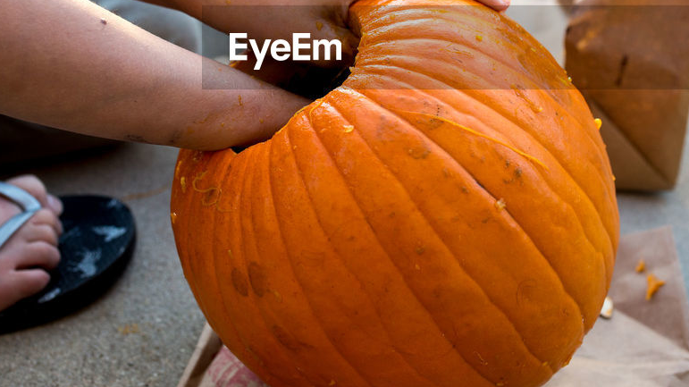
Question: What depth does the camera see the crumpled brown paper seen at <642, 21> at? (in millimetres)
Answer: 891 mm.

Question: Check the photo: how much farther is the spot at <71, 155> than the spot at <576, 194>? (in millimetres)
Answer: 310 mm.

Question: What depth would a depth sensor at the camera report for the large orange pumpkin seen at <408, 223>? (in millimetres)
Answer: 620 mm.

